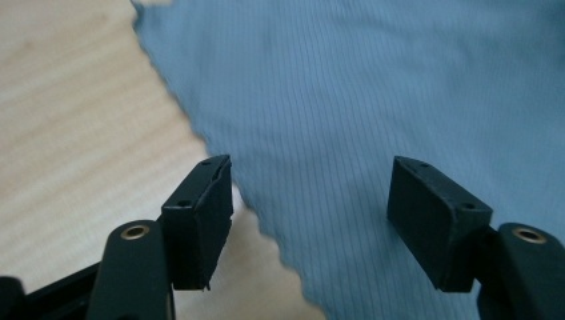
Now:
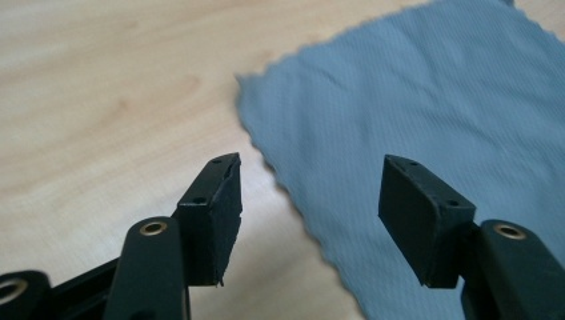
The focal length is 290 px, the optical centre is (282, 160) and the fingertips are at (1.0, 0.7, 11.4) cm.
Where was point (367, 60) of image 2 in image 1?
out of view
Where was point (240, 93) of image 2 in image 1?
[136, 16]
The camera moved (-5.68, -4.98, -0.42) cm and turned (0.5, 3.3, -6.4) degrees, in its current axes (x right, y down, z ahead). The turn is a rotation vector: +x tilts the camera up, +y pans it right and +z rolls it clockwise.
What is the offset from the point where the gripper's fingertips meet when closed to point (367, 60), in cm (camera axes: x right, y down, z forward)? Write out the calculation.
Match in image 1: out of view, so can't triangulate
Depth ≈ 19.1 cm
Right of the camera = (x − centre x) × depth ÷ focal length = (367 − 282) × 19.1 ÷ 290 = 5.6 cm
Down from the camera = (y − centre y) × depth ÷ focal length = (60 − 160) × 19.1 ÷ 290 = -6.6 cm
From the fingertips = (right, down, depth) − fingertips = (5.6, -6.6, 19.1) − (1.0, 0.7, 11.4) = (4.6, -7.3, 7.7) cm
Between the fingers? no
